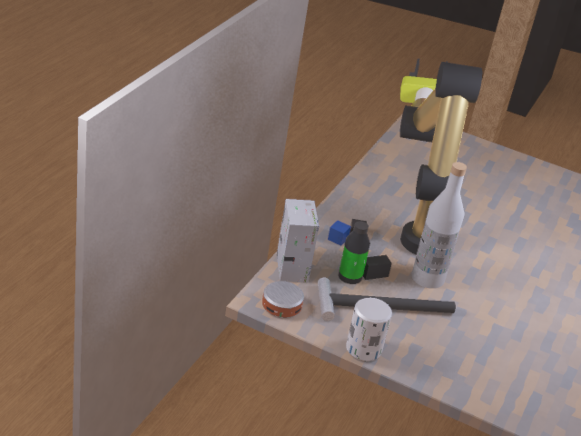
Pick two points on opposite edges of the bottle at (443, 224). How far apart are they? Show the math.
Physical span ≈ 7.5 cm
Edge pixels: (425, 220), (459, 229)
Span in pixels = √((459 - 425)² + (229 - 220)²) = 35 px
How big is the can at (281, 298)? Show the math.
Physical span ≈ 8.3 cm
Edge pixels: (263, 295), (303, 303)
Span in pixels = √((303 - 263)² + (303 - 295)²) = 41 px
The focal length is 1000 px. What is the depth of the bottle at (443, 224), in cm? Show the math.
Distance from the camera = focal length · physical span / span in pixels = 1000 · 7.5 / 35 = 214.3 cm
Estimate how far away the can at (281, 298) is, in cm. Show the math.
Distance from the camera = focal length · physical span / span in pixels = 1000 · 8.3 / 41 = 202.4 cm
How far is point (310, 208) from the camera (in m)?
2.142
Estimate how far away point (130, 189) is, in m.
2.283
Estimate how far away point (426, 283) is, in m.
2.223
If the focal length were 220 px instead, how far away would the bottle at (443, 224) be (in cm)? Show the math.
Distance from the camera = focal length · physical span / span in pixels = 220 · 7.5 / 35 = 47.1 cm
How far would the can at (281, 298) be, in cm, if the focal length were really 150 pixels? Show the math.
Distance from the camera = focal length · physical span / span in pixels = 150 · 8.3 / 41 = 30.4 cm
